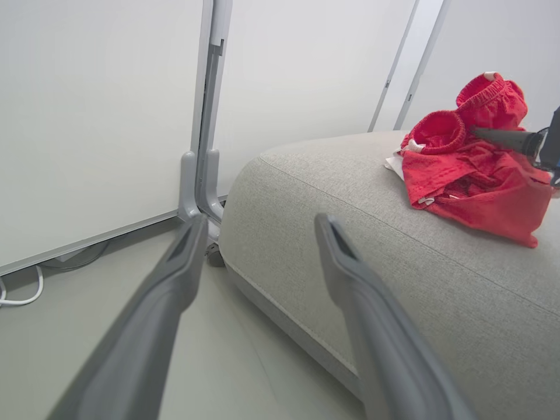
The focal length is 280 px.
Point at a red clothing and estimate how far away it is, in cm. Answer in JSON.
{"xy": [492, 193], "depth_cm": 31.5}
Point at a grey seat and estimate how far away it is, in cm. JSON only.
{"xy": [507, 302], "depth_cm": 28.6}
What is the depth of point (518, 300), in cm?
28.3
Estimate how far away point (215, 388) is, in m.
0.465
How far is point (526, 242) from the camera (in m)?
0.329
